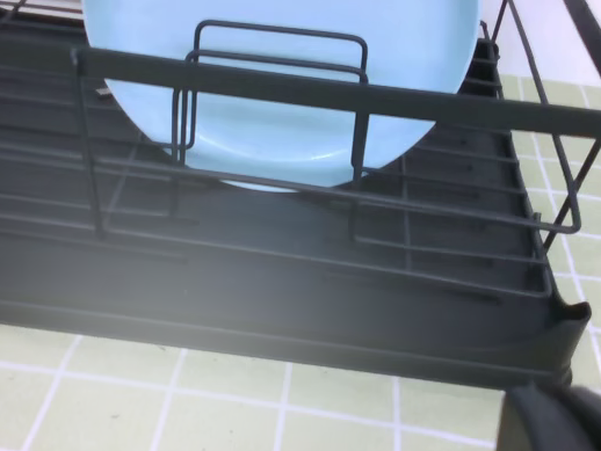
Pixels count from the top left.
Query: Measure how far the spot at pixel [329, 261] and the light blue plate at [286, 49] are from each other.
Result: The vector from the spot at pixel [329, 261] to the light blue plate at [286, 49] has a length of 10.8 centimetres.
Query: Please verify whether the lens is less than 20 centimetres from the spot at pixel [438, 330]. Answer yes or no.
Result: no
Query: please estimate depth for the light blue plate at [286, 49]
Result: The camera sees the light blue plate at [286, 49] at a depth of 35.5 centimetres.
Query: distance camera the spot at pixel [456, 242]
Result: The camera sees the spot at pixel [456, 242] at a depth of 37.1 centimetres.
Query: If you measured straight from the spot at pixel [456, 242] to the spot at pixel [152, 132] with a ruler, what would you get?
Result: The vector from the spot at pixel [456, 242] to the spot at pixel [152, 132] has a length of 16.9 centimetres.
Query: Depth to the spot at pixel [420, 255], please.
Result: From the viewpoint of this photo, the spot at pixel [420, 255] is 36.0 centimetres away.
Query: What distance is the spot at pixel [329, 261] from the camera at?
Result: In camera coordinates, the spot at pixel [329, 261] has a depth of 34.2 centimetres.
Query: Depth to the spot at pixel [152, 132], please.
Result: The scene depth at the spot at pixel [152, 132] is 37.0 centimetres.
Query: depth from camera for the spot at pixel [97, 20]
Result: From the viewpoint of this photo, the spot at pixel [97, 20] is 34.4 centimetres away.
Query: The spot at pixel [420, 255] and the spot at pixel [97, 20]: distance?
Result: The estimated distance from the spot at pixel [97, 20] to the spot at pixel [420, 255] is 19.7 centimetres.
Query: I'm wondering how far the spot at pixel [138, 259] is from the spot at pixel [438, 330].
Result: The 3D distance between the spot at pixel [438, 330] and the spot at pixel [138, 259] comes to 14.5 centimetres.
